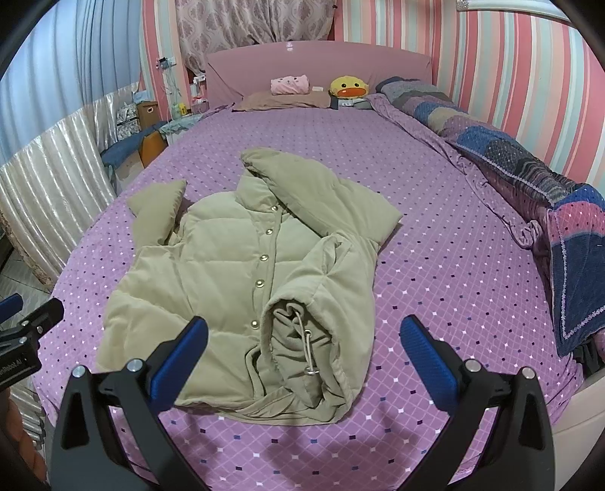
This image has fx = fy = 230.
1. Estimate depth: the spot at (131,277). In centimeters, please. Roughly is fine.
~35 cm
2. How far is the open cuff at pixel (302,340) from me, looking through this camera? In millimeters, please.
~200 mm
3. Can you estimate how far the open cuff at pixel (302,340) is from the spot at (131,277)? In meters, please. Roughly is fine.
~0.36 m
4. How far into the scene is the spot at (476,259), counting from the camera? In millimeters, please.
~434 mm
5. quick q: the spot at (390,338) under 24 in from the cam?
Yes
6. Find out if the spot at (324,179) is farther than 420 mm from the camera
Yes
